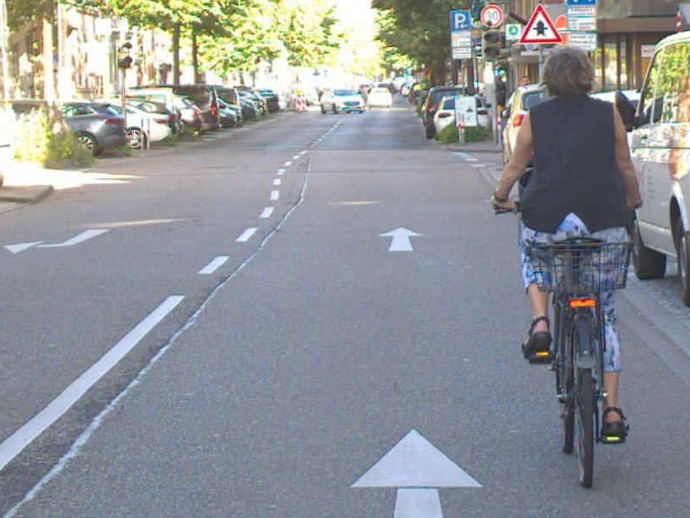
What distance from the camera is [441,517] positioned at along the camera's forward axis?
1048 cm

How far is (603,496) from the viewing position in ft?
36.0

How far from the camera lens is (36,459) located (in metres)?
12.1

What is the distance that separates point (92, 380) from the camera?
50.7 feet

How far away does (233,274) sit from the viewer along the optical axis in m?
23.7

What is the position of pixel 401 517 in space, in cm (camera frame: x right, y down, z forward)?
(20, 91, 1047)

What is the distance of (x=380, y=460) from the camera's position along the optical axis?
39.5ft

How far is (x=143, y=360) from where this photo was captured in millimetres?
16574

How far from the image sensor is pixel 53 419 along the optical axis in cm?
1355

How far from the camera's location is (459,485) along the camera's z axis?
11.3 m
